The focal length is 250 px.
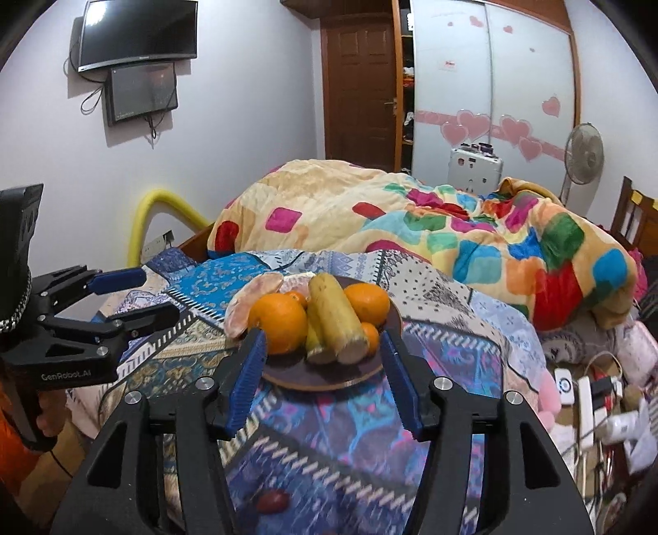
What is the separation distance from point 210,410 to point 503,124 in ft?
7.132

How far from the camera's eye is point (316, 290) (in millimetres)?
267

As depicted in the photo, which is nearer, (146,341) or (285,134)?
(146,341)

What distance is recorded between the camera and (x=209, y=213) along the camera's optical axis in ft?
4.972

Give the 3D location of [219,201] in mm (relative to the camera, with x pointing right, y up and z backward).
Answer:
(-685, 484, -1568)

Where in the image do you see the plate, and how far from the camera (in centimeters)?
(329,380), 23.2 centimeters

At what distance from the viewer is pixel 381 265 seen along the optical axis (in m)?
0.467

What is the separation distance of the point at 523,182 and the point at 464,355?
91.4 cm

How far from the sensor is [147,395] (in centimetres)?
21.7

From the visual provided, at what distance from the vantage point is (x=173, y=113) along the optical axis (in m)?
1.020

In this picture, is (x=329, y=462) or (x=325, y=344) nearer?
(x=329, y=462)

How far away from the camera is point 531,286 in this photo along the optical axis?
1.345 ft

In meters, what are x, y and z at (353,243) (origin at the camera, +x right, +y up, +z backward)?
(0.067, 0.063, -0.537)

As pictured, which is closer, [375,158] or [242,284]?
[242,284]

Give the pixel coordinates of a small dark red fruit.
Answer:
[272, 501]

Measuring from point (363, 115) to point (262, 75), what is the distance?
3.773ft

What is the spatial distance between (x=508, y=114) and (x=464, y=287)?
5.897 ft

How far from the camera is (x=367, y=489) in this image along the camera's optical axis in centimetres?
14.9

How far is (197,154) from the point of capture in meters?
1.283
